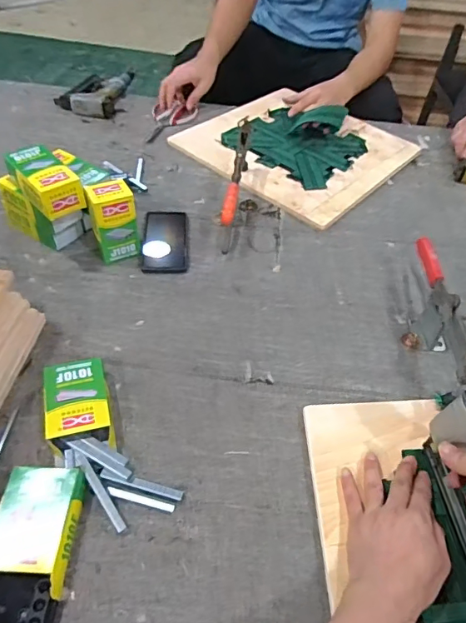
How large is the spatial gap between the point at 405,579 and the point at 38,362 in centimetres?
53.8

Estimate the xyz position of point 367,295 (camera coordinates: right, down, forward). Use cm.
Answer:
(22.5, -2.6, 78.0)

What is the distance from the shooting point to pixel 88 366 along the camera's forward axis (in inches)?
24.94

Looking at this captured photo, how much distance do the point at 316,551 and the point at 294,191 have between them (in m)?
0.689

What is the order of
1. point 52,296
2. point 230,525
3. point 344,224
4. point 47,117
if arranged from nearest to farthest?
1. point 230,525
2. point 52,296
3. point 344,224
4. point 47,117

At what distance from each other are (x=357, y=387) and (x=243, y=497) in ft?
0.746

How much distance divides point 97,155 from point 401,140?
26.88 inches

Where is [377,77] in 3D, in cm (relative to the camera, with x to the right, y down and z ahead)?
(37.7, -60.1, 125.2)

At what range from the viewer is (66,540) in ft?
1.607

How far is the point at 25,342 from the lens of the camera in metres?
0.679

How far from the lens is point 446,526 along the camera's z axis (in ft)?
1.663

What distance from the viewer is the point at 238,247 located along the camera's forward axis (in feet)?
2.825

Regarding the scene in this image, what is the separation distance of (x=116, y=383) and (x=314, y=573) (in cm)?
35.1

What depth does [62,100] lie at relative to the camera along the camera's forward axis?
1.171 meters

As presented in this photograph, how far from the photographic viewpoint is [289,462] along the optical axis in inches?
22.87

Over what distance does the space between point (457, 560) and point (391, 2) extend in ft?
4.281

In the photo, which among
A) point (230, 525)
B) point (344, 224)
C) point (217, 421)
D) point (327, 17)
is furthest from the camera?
point (327, 17)

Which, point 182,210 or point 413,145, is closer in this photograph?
point 182,210

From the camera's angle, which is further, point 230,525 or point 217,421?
point 217,421

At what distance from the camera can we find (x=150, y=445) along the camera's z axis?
1.944 ft

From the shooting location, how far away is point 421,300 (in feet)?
2.501

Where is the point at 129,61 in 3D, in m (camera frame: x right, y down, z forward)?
(-0.533, -1.295, 2.610)
